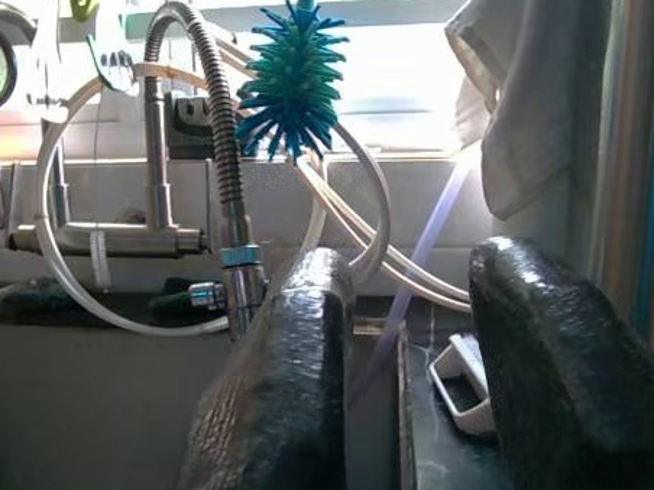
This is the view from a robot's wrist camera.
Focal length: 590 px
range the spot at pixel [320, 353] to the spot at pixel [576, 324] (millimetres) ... 30
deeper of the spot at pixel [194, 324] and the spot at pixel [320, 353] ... spot at pixel [194, 324]
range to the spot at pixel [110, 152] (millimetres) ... 529
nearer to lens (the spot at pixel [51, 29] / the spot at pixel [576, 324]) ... spot at pixel [576, 324]
